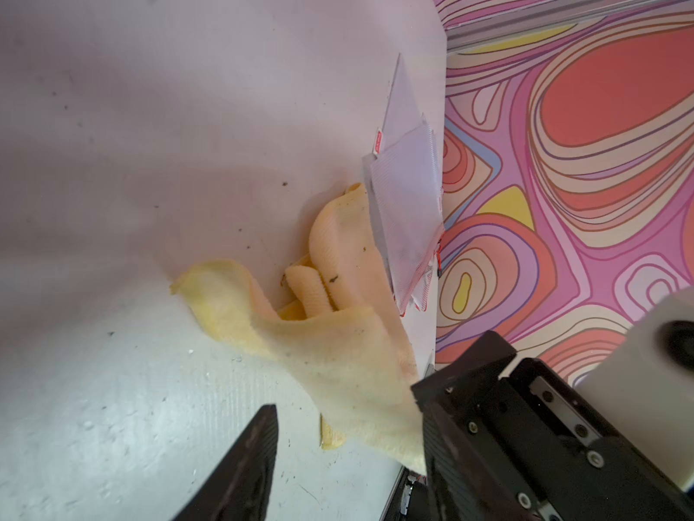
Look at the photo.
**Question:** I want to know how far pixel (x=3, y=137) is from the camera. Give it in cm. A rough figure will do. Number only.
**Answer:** 8

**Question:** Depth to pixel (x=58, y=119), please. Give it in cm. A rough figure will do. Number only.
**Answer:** 9

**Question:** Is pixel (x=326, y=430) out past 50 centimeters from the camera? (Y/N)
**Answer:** N.

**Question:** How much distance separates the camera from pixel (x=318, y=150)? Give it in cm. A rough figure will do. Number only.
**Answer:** 22

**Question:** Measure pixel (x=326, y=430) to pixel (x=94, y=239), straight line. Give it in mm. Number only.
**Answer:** 218

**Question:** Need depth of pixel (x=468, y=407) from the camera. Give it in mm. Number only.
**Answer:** 180

